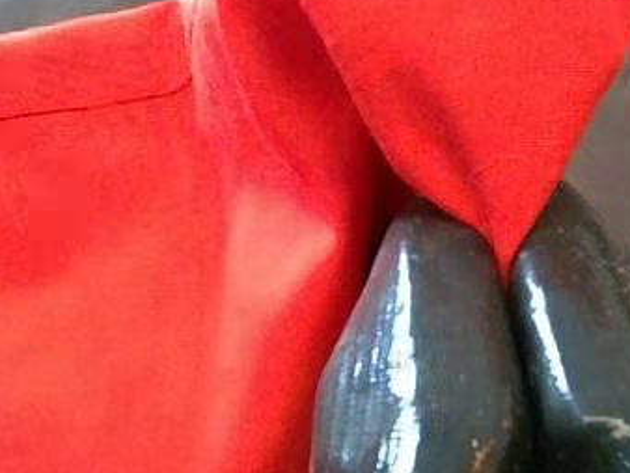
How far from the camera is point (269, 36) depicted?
0.08 meters

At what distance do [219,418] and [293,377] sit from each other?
0.035 feet

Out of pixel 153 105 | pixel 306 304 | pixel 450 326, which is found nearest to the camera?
pixel 450 326

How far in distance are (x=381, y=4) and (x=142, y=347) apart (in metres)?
0.06

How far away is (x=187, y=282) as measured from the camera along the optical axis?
0.338 feet

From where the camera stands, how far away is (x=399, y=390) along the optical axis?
0.187ft

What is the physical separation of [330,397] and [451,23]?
3.5cm

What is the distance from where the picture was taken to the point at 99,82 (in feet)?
0.38

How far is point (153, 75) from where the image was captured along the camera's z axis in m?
0.12

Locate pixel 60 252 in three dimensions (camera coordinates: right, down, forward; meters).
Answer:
(-0.037, 0.002, 0.115)

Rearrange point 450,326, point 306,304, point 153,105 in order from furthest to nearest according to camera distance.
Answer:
point 153,105
point 306,304
point 450,326

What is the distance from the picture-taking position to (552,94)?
0.223 ft

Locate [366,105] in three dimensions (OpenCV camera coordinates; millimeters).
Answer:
(5, -12, 70)

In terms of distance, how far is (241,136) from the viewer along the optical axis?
99mm

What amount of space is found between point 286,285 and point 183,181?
31 millimetres

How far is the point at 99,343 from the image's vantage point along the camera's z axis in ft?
0.34

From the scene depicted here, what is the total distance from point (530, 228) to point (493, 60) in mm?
16

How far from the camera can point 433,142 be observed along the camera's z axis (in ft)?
0.23

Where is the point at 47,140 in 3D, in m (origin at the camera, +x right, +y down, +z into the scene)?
(-0.040, -0.014, 0.117)

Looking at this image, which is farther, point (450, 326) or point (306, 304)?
point (306, 304)

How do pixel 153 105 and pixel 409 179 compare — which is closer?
pixel 409 179
